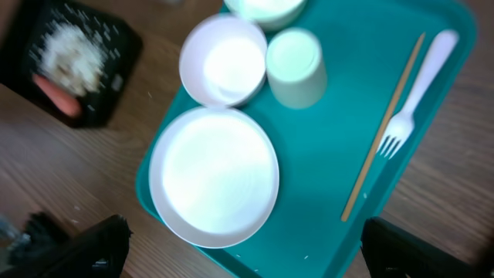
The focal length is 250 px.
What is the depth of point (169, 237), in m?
0.366
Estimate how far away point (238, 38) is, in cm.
33.0
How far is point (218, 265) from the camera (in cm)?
33.6
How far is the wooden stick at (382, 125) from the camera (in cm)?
29.6
